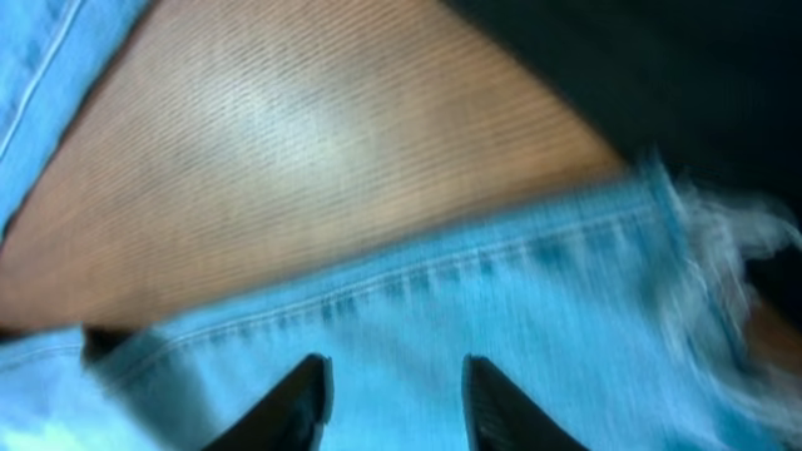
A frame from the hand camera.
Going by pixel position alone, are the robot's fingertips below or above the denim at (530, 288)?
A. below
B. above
A
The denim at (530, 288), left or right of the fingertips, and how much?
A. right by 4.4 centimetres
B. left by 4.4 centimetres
A
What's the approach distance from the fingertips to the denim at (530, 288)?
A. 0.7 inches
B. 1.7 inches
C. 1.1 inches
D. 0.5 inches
B
